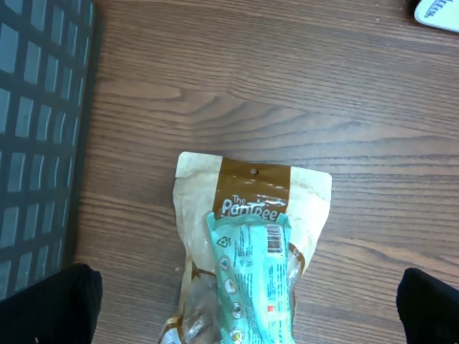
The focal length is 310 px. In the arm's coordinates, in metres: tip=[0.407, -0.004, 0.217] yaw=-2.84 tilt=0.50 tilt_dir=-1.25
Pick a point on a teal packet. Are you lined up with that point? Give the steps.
Teal packet: pixel (250, 239)
Spot straight below the gripper: (245, 219)
Error right in the picture ≈ 0.003 m
Error up in the picture ≈ -0.016 m
Picture right, in the arm's axes = (cos(yaw), sin(yaw)) = (cos(-2.84), sin(-2.84)) = (-0.955, -0.297)
Picture up, in the arm's axes = (-sin(yaw), cos(yaw)) = (0.297, -0.955)
Move = error right × picture right + error up × picture up = 0.003 × (-0.955, -0.297) + (-0.016) × (0.297, -0.955) = (-0.008, 0.014) m
Target = tip + move = (0.407, -0.004) + (-0.008, 0.014) = (0.399, 0.010) m
Length of the move = √((-0.008)² + 0.014²) = 0.016 m
Lined up (within 0.02 m)? 0.016 < 0.02, so yes
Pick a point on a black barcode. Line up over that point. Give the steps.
Black barcode: pixel (273, 228)
Spot straight below the gripper: (245, 219)
Error right in the picture ≈ 0.025 m
Error up in the picture ≈ -0.008 m
Picture right, in the arm's axes = (cos(yaw), sin(yaw)) = (cos(-2.84), sin(-2.84)) = (-0.955, -0.297)
Picture up, in the arm's axes = (-sin(yaw), cos(yaw)) = (0.297, -0.955)
Move = error right × picture right + error up × picture up = 0.025 × (-0.955, -0.297) + (-0.008) × (0.297, -0.955) = (-0.026, 0.000) m
Target = tip + move = (0.407, -0.004) + (-0.026, 0.000) = (0.381, -0.004) m
Length of the move = √((-0.026)² + 0.000²) = 0.026 m
Lined up already (within 0.02 m)? 0.026 ≥ 0.02, so no
